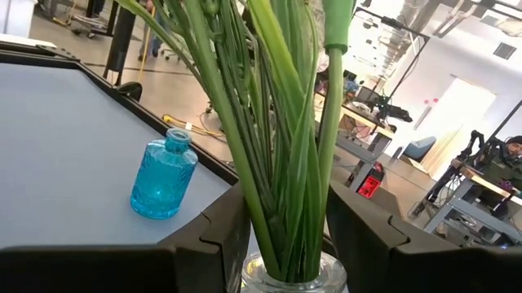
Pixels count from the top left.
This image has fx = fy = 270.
Q1. Say someone nudges the blue vase straight toward the middle of the picture. Would it slide right or left?
A. left
B. right
A1. B.

Q2. In a per-half count of items, which half's total, left or right, does the blue vase not add to?
A. right
B. left
A2. A.

